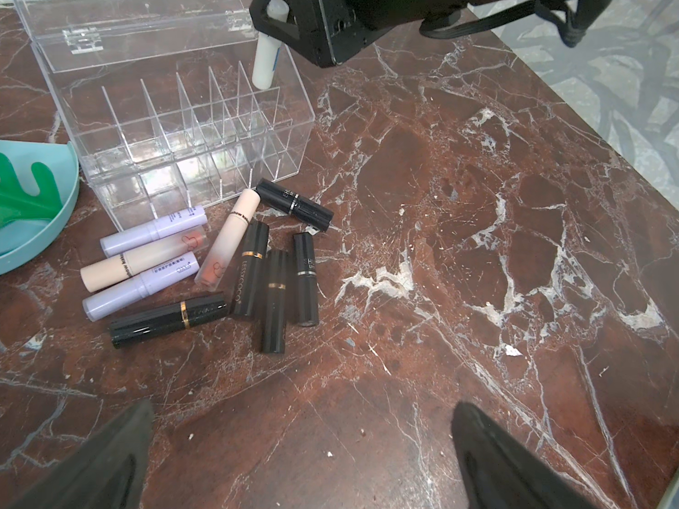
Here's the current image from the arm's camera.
Input: Relative to the gripper, how far over to the left or right is the white lipstick @ column 265, row 63? Roughly is fine. Spell it out.
Output: Left three centimetres.
Input: Determine the vertical component, in the gripper camera image, of the white lipstick @ column 265, row 63's offset from the gripper's pointing line. Roughly is fine. Spell it out.
Output: Up ten centimetres.
